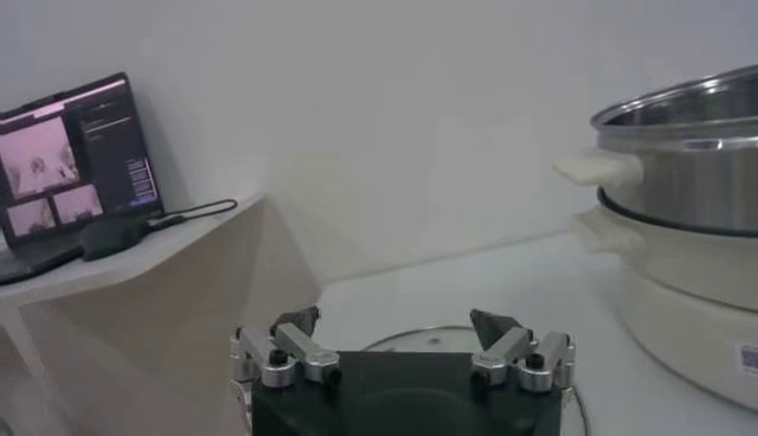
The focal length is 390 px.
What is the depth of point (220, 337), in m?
0.82
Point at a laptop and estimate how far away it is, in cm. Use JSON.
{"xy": [77, 179], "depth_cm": 71.3}
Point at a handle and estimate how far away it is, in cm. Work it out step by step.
Position in the image: (596, 168)
Endpoints: (553, 165), (643, 171)
Size in pixels = sqrt((643 - 553)^2 + (171 - 165)^2) = 90 px
True size: about 7.6 cm
Distance = focal length * true size / size in pixels = 390 * 7.6 / 90 = 32.9 cm
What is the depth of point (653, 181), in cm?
28.2
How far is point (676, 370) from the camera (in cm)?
32.3
